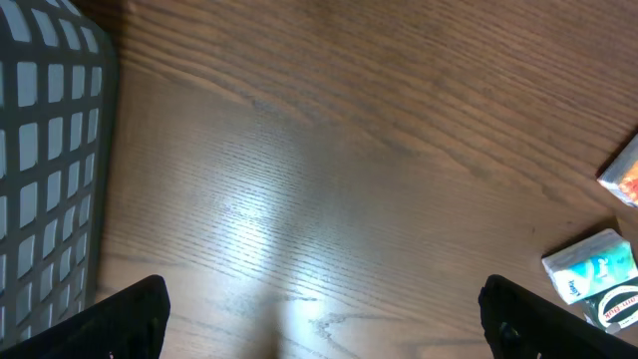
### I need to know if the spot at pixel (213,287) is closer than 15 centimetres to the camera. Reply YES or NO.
NO

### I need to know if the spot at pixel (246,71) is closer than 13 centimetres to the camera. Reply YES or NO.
NO

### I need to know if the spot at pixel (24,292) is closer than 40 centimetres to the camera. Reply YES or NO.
YES

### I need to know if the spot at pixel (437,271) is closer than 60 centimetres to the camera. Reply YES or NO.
YES

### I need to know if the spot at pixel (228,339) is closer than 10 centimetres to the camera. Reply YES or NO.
NO

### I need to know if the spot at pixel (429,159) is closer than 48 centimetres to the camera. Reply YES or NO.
YES

